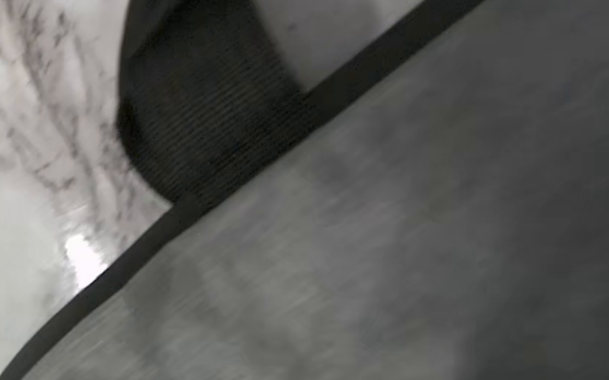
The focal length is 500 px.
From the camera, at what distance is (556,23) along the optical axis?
0.11 m

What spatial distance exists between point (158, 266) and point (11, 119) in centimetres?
6.9

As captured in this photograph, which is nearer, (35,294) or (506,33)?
(506,33)

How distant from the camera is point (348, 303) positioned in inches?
4.65

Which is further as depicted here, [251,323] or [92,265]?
[92,265]

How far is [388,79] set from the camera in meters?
0.11

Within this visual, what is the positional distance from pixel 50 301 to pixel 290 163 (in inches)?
3.59

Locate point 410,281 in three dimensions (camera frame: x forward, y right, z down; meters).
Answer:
(0.117, 0.021, 0.018)

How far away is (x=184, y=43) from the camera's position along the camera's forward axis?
0.11 metres

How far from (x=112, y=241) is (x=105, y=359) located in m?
0.03

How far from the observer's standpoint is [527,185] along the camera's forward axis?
0.11 metres

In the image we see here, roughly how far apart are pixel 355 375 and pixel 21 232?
0.10 meters

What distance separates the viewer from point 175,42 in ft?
0.37

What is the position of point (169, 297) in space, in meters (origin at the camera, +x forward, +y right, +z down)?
(0.117, -0.033, 0.024)

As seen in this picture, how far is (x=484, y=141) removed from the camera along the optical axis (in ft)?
0.37

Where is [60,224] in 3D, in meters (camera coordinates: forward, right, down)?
(0.140, -0.074, 0.011)

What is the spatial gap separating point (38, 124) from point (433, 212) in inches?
4.32

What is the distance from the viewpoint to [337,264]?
0.12 meters

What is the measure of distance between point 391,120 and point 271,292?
45 millimetres

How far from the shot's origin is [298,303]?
0.12 meters

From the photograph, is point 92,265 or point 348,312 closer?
point 348,312
